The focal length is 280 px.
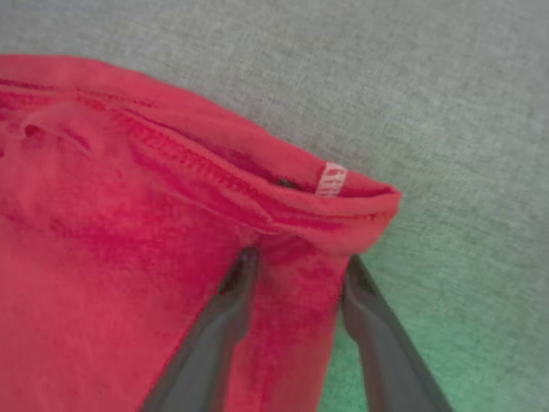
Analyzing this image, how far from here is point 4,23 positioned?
0.105 meters

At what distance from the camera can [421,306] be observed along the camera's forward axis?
9.3 centimetres

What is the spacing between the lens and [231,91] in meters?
0.098

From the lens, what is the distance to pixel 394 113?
3.72 inches

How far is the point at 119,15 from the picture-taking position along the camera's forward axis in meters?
0.102

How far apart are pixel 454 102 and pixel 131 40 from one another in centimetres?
11.5

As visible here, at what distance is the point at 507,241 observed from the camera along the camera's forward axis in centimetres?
9.1

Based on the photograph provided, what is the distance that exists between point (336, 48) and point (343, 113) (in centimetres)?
2.3

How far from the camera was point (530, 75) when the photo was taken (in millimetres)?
92

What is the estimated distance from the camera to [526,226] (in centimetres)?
9.1

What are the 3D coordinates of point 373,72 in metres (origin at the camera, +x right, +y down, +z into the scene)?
(0.034, -0.046, 0.095)

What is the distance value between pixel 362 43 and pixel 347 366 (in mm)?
109

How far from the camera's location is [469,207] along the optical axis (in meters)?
0.092

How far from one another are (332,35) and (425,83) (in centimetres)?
3.6

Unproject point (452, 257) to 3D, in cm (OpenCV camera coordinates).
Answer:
(6.0, 1.7, 9.2)

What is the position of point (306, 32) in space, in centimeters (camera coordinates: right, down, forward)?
(1.1, -6.0, 9.7)

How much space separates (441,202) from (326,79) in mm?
57

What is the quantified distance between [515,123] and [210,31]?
0.110 metres
